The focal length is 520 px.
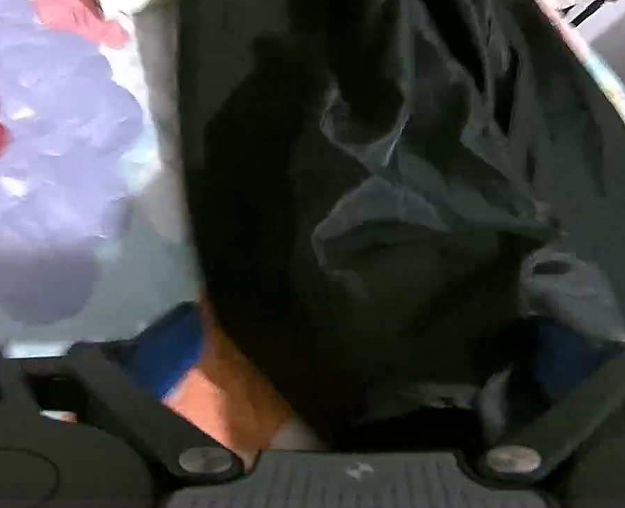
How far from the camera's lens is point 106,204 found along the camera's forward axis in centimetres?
17.1

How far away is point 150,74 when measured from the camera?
204 millimetres

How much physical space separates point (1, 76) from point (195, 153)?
0.273 ft

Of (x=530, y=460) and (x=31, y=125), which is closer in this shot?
(x=530, y=460)

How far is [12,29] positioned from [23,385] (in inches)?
6.22

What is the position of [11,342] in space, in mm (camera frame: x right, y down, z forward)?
(-91, 29, 138)

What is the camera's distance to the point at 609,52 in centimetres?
123.7

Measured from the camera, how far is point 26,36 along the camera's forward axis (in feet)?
0.57

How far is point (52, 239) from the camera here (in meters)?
0.16

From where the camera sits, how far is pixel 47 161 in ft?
0.53

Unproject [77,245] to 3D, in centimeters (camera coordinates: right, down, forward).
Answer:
(-7.8, -0.1, 16.0)

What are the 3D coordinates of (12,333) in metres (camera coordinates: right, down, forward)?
(-0.091, 0.026, 0.139)

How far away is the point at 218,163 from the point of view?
195 millimetres

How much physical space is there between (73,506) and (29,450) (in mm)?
13

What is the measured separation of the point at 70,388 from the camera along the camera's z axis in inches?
3.36

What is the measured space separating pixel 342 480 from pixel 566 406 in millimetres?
37

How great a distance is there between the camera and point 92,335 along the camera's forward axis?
15.3cm

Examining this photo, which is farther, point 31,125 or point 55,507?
point 31,125

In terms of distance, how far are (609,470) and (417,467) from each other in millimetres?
25
